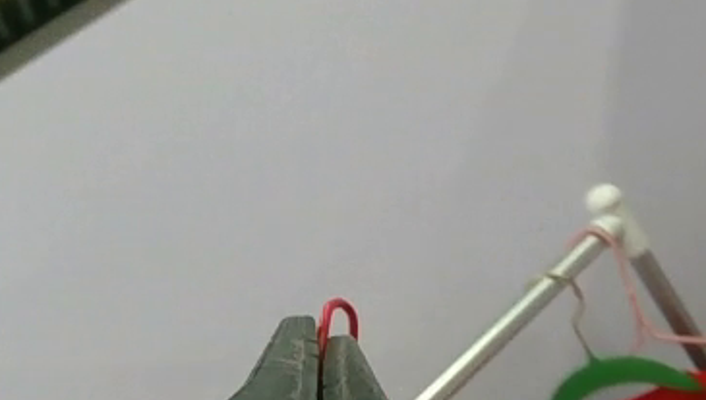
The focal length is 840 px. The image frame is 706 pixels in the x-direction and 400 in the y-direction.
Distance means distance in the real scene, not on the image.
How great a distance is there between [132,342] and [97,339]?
0.030 meters

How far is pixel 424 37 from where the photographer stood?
0.796m

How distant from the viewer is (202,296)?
0.730 m

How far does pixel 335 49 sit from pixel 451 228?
19.9cm

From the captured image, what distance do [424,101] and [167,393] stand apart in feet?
1.165

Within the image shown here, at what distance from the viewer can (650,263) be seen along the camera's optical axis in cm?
69.0

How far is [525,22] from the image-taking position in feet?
2.703

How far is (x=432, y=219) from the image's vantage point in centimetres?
79.0

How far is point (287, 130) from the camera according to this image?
0.758 meters

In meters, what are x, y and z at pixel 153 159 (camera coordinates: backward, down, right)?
(-0.725, -0.035, -0.174)

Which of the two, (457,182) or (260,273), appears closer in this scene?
(260,273)

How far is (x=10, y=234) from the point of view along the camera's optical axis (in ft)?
2.265

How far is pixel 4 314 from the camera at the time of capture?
686mm

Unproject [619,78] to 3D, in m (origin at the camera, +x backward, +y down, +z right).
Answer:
(-0.847, -0.121, 0.265)

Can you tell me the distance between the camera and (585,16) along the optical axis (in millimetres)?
841

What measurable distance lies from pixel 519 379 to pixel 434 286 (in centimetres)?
12.3

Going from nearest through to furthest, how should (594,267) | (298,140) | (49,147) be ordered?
(49,147) < (298,140) < (594,267)

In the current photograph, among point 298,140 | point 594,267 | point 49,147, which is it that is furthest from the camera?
point 594,267

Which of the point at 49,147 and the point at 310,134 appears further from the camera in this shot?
the point at 310,134

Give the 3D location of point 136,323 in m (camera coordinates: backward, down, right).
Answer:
(-0.714, 0.108, -0.188)

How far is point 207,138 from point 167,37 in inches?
3.71

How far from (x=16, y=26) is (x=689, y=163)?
12.002 ft
